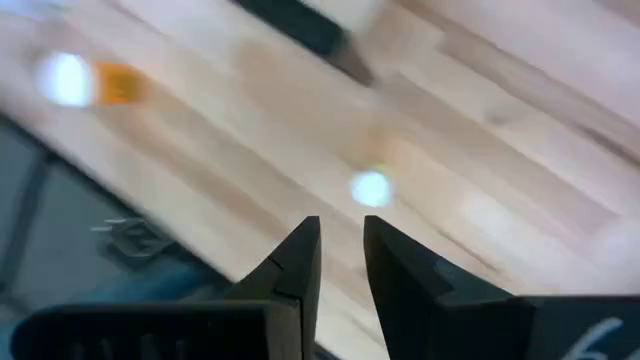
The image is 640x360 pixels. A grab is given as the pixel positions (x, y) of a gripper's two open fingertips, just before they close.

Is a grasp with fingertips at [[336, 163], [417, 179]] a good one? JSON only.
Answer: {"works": true}

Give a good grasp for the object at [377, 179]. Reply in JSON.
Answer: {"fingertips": [[348, 170], [401, 189]]}

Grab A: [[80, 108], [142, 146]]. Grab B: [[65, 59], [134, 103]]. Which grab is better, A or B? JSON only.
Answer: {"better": "B", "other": "slips"}

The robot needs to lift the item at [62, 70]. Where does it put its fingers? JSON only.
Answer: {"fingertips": [[96, 45], [103, 116]]}

